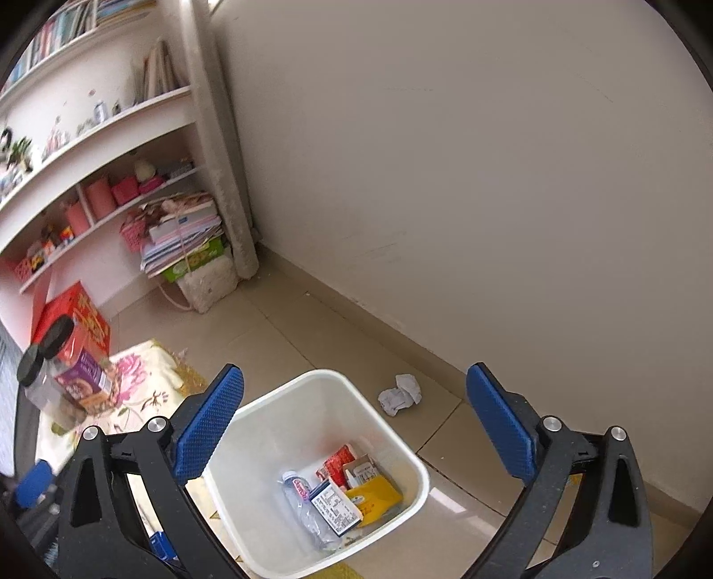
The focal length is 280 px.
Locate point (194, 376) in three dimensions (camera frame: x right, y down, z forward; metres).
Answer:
(-0.349, 0.185, 0.494)

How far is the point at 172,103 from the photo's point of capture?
1.738 feet

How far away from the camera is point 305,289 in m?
0.92

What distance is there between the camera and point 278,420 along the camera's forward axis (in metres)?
0.35

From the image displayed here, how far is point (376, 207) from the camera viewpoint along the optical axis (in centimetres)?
48.7

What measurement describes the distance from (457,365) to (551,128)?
45.8cm

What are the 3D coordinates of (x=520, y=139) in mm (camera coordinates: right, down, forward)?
(188, -173, 238)

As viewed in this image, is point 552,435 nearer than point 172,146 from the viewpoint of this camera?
Yes

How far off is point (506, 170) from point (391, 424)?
513 mm

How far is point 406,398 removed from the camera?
53.3 centimetres

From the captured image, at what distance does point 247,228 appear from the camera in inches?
34.84

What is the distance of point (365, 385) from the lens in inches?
24.42

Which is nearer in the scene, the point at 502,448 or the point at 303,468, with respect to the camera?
the point at 502,448

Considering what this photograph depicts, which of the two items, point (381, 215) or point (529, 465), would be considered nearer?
point (529, 465)

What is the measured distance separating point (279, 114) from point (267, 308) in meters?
0.59

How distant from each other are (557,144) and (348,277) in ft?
1.82

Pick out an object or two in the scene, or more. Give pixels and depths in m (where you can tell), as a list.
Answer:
- plain wall (490, 178): 0.298 m
- crumpled paper ball (400, 394): 0.542 m
- white trash bin (401, 437)
- plastic bottle (303, 503): 0.359 m

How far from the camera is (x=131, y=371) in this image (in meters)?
0.37
